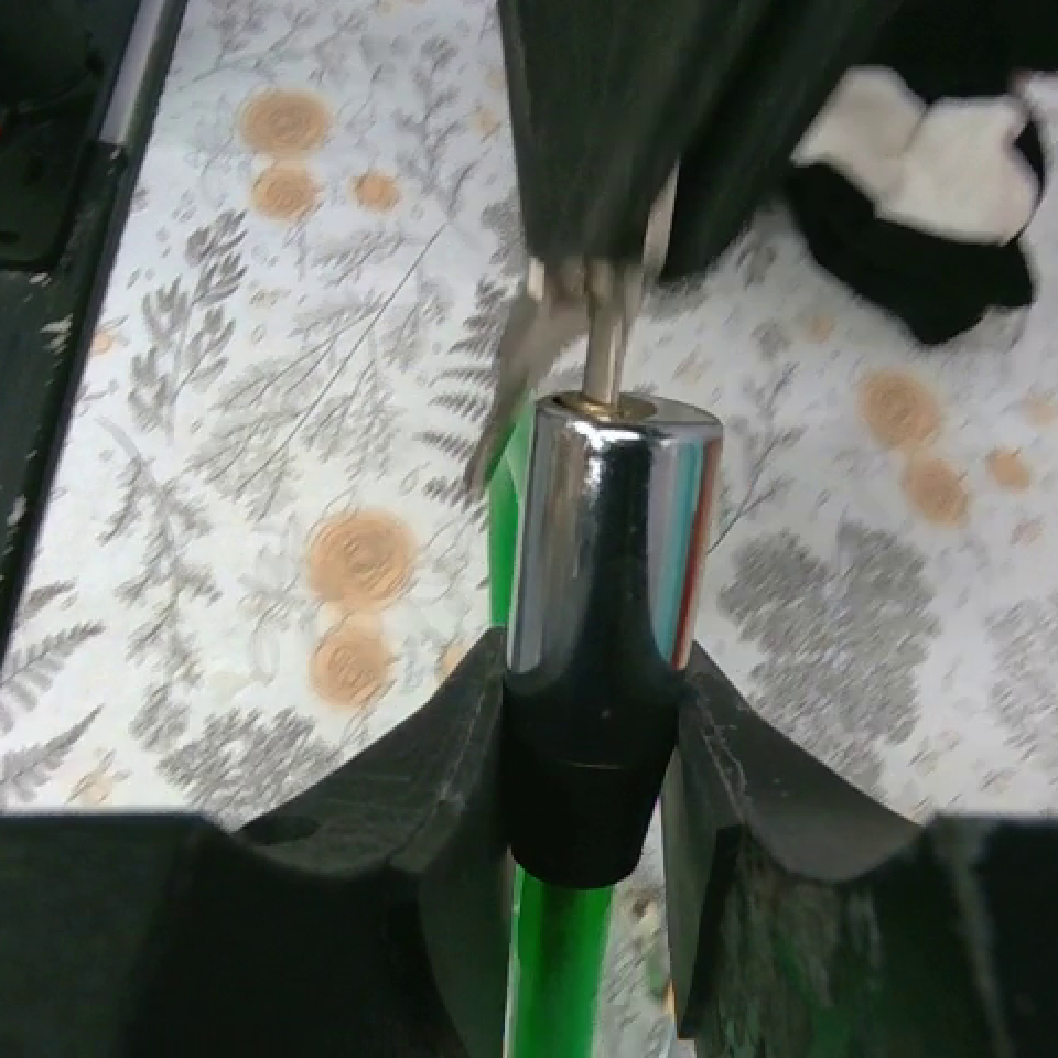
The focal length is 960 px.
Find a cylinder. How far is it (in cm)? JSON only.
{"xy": [624, 461], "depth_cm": 9.7}
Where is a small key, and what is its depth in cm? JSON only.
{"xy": [545, 320], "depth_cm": 10.6}
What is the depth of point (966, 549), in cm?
39.6
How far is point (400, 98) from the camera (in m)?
0.443
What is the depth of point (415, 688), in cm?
33.9
